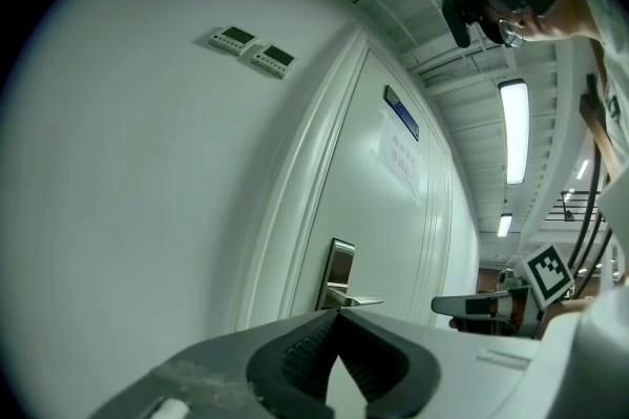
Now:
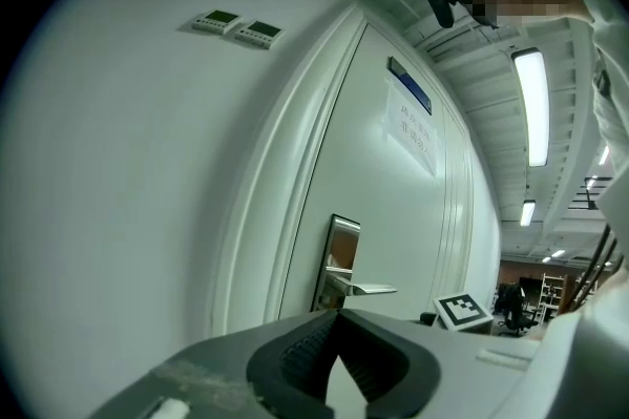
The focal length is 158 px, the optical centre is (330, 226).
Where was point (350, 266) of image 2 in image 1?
[346, 281]
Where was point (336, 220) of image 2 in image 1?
[336, 242]
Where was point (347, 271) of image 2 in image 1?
[343, 286]
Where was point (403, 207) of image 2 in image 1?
[390, 227]
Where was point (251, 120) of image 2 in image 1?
[269, 153]
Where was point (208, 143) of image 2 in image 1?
[230, 172]
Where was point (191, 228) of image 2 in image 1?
[216, 251]
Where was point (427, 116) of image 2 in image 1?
[414, 142]
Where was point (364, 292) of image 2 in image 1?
[358, 303]
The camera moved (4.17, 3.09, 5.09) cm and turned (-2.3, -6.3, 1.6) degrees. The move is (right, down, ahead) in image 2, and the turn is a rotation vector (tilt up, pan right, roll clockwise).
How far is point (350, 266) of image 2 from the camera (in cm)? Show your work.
Same point in image 1: (346, 281)
Lens distortion: small
Without the rotation = (346, 281) rotated by (2.3, 6.3, -1.6) degrees = (365, 274)
Shift in x = 365 − 350 = 15 px
Pixels from centre = 365 − 330 = 35 px
Depth = (focal length × move right − pixels from centre × move ahead) / shift = (158 × 4.17 − 35 × 5.09) / 15 = (658.86 − 178.15) / 15 = 480.71 / 15 = 32.0 cm
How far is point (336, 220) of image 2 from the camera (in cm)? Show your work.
Same point in image 1: (336, 242)
Lens distortion: small
Without the rotation = (336, 242) rotated by (2.3, 6.3, -1.6) degrees = (354, 235)
Shift in x = 354 − 336 = 18 px
Pixels from centre = 354 − 330 = 24 px
Depth = (focal length × move right − pixels from centre × move ahead) / shift = (158 × 4.17 − 24 × 5.09) / 18 = (658.86 − 122.16) / 18 = 536.7 / 18 = 29.8 cm
